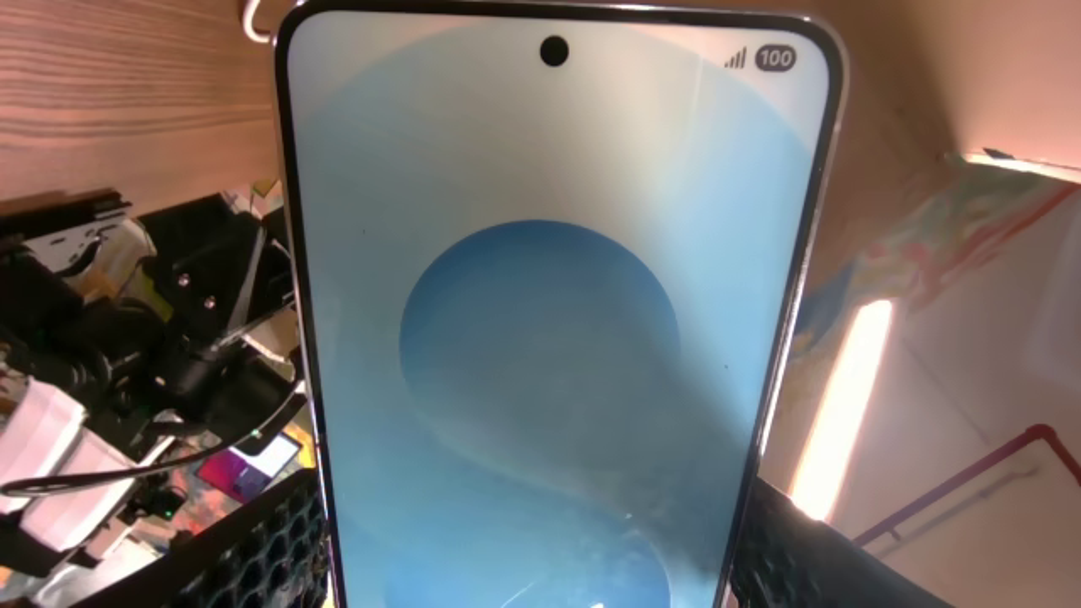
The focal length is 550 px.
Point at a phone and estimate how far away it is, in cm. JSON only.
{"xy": [558, 157], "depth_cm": 6.9}
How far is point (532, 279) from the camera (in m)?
0.075
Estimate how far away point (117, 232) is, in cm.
54.7
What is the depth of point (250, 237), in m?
0.336
